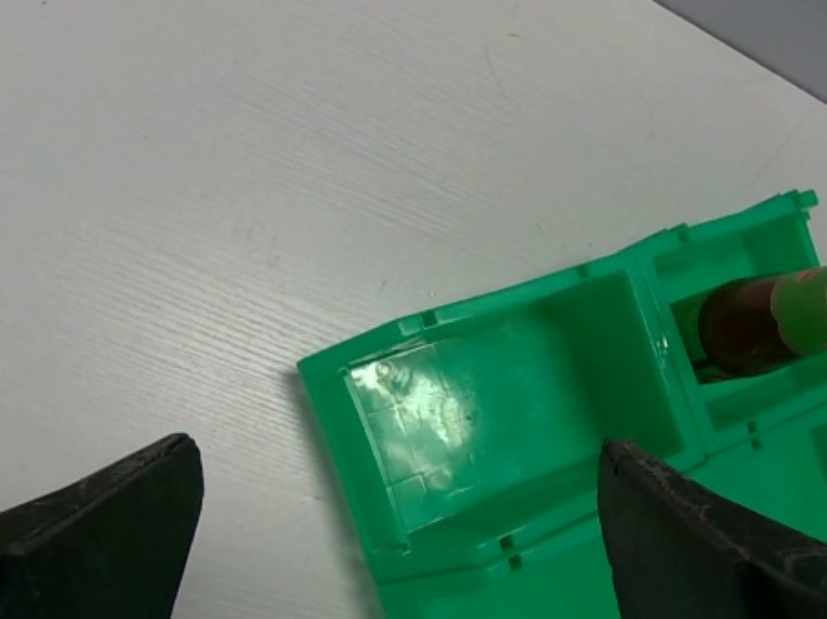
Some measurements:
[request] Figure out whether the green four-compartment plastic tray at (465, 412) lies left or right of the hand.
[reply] right
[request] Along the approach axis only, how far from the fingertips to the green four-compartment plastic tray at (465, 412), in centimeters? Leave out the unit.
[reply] 16.5
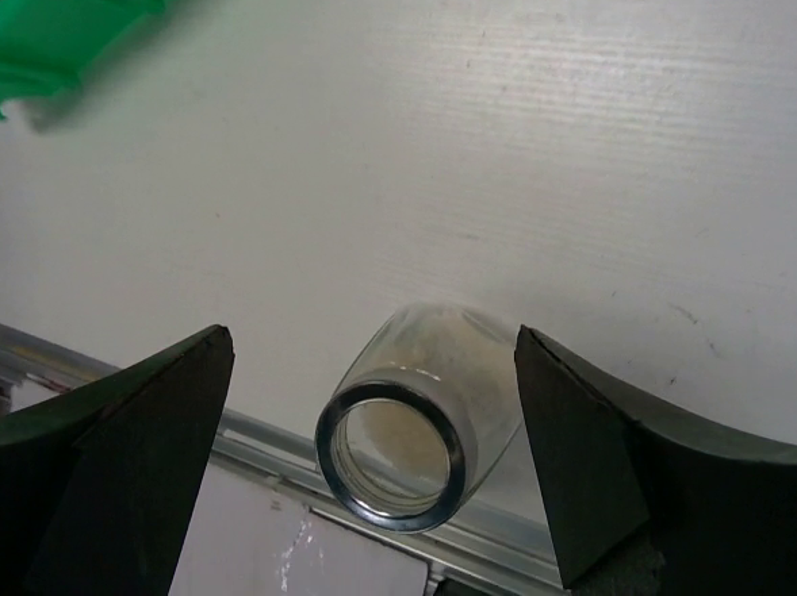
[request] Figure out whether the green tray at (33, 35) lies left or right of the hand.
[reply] left
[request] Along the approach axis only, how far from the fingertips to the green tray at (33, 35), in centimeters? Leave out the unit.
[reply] 22.4
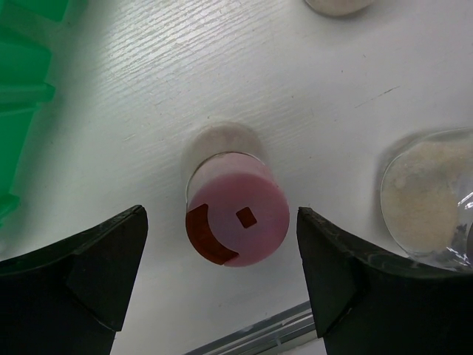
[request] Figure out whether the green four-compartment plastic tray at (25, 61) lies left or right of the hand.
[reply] left
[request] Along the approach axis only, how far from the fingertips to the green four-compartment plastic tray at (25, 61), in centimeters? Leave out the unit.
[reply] 7.2
